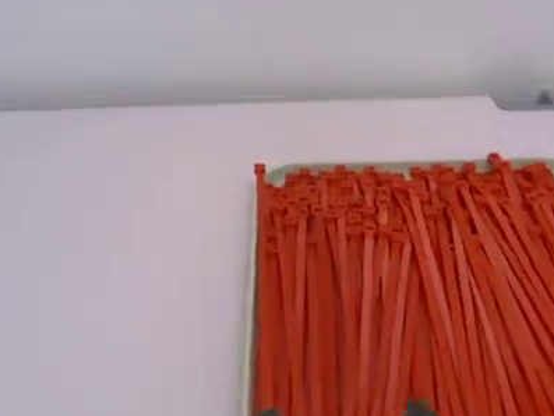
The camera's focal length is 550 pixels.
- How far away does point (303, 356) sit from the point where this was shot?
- 0.301 metres
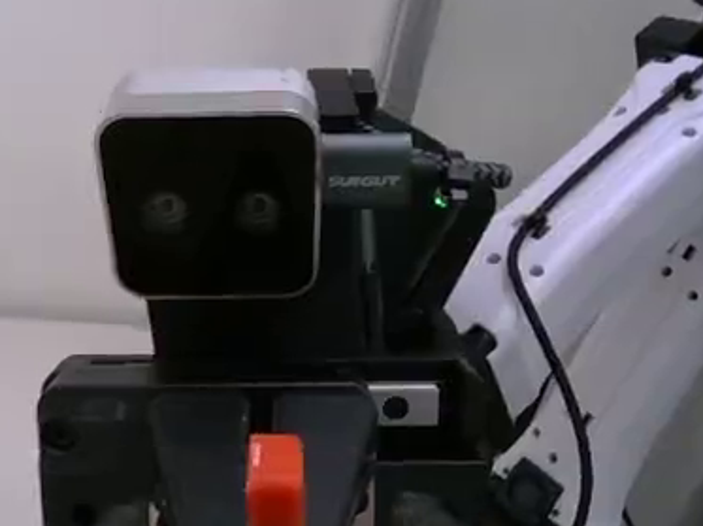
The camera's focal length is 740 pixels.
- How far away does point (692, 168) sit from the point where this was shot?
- 0.347 metres
